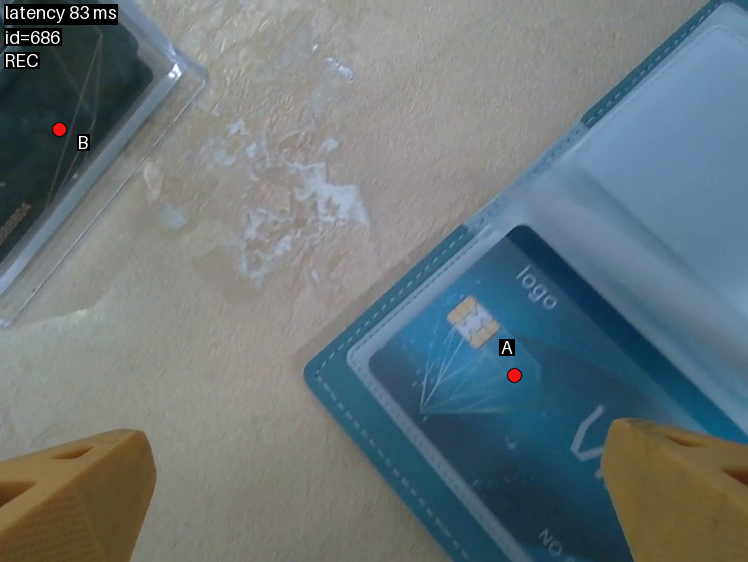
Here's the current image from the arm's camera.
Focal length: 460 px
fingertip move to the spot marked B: Left by 9.1 cm, up by 5.3 cm, forward by 6.6 cm.
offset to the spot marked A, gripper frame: Right by 3.4 cm, up by 0.3 cm, forward by 1.9 cm.
